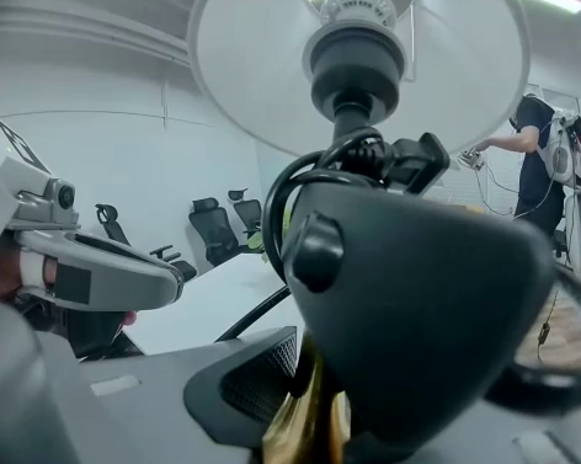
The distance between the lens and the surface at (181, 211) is 2055 millimetres.
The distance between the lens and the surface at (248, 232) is 2498 millimetres.
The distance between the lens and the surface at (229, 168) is 2700 millimetres.
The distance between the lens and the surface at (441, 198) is 1810 millimetres.
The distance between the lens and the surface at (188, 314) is 458 millimetres.
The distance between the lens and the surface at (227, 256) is 2125 millimetres.
